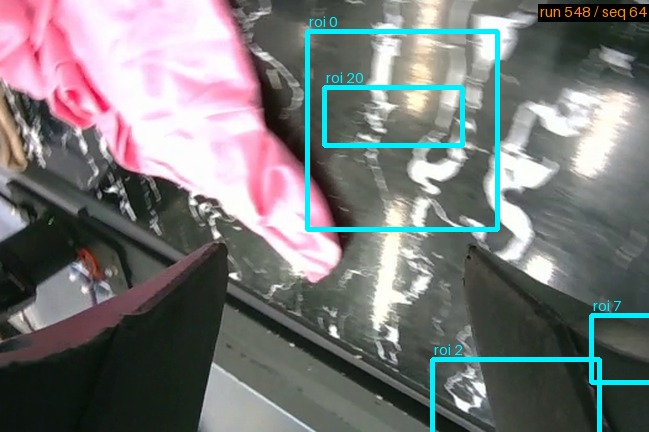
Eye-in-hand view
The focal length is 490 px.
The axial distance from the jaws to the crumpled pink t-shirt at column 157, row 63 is 15.5 centimetres.
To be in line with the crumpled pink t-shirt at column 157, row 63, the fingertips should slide 10.7 centimetres to the left.
